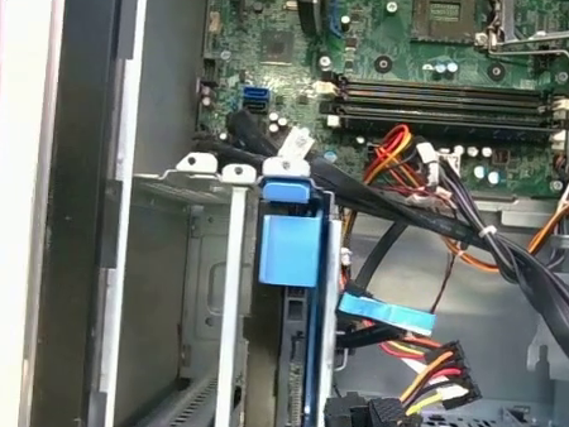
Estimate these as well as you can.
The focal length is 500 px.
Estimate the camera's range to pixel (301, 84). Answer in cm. Roughly 33.6 cm.
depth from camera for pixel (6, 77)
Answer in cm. Roughly 37.9 cm.
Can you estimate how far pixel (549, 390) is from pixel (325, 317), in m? Roughly 0.221 m.
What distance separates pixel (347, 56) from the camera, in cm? Roughly 33.5 cm.
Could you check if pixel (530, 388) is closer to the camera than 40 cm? Yep.
